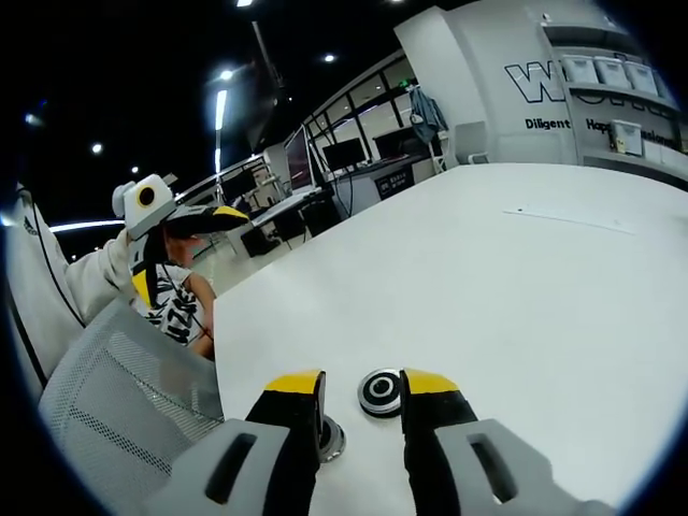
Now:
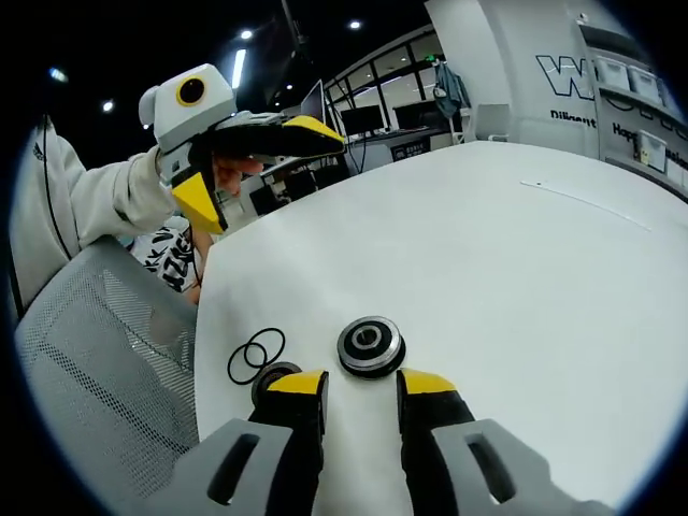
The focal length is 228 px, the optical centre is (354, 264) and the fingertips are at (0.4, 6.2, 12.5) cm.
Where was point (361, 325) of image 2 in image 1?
[376, 376]
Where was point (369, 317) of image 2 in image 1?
[381, 369]
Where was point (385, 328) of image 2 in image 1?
[395, 377]
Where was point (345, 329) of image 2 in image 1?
[363, 380]
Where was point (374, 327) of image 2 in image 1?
[386, 378]
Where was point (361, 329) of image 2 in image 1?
[376, 380]
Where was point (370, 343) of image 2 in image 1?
[384, 391]
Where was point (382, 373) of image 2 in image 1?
[396, 413]
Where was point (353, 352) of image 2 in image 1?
[371, 399]
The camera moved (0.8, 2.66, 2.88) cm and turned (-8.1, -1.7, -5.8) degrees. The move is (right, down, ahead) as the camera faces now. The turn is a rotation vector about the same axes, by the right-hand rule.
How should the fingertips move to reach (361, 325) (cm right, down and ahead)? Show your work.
In image 1: (376, 376)
Lens distortion: too large to triangulate
Depth ≈ 14.9 cm
Right of the camera = (x − centre x) × depth ÷ focal length = (361 − 354) × 14.9 ÷ 228 = 0.5 cm
Down from the camera = (y − centre y) × depth ÷ focal length = (325 − 264) × 14.9 ÷ 228 = 4.0 cm
From the fingertips = (right, down, depth) − fingertips = (0.5, 4.0, 14.9) − (0.4, 6.2, 12.5) = (0.1, -2.2, 2.4) cm
Would closing now pinch that exact spot? no
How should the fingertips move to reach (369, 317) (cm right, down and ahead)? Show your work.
In image 1: (381, 369)
Lens distortion: too large to triangulate
Depth ≈ 15.3 cm
Right of the camera = (x − centre x) × depth ÷ focal length = (369 − 354) × 15.3 ÷ 228 = 1.0 cm
Down from the camera = (y − centre y) × depth ÷ focal length = (317 − 264) × 15.3 ÷ 228 = 3.6 cm
From the fingertips = (right, down, depth) − fingertips = (1.0, 3.6, 15.3) − (0.4, 6.2, 12.5) = (0.6, -2.6, 2.8) cm
Would closing now pinch that exact spot? no
